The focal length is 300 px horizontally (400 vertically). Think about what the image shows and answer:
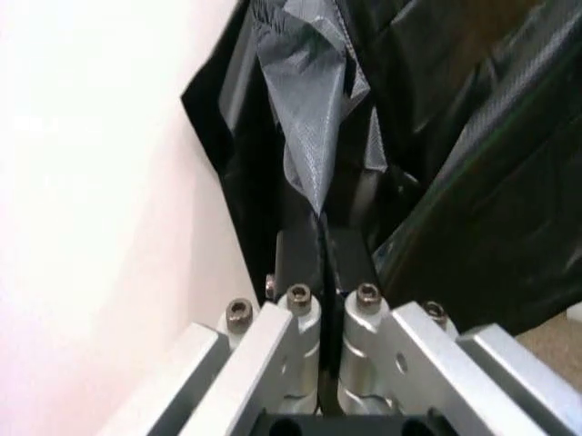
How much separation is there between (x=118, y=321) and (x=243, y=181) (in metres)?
0.122

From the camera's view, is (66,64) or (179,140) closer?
(66,64)

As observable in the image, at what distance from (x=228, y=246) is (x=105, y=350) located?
107 mm

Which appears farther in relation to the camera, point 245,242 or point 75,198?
point 245,242

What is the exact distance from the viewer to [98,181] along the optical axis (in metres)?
0.202

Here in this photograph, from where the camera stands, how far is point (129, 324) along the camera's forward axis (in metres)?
0.220

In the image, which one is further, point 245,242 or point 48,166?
point 245,242

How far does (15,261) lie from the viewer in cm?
18.1

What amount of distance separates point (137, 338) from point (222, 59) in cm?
17.4

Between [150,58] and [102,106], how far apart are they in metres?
0.043

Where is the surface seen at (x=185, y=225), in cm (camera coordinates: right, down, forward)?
(-8.5, 0.3, 23.7)

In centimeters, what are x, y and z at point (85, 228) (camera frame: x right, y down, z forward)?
(-14.1, 0.4, 20.0)

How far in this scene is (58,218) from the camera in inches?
7.54

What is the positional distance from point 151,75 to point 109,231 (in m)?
0.090

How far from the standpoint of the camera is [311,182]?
0.126 meters

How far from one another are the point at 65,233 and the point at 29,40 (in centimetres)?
9.1

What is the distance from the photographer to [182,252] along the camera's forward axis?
237 mm

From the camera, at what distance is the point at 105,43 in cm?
19.9

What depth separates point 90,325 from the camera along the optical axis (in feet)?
0.675

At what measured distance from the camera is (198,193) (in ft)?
0.791

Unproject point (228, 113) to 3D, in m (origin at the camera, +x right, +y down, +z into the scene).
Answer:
(-0.043, -0.056, 0.205)
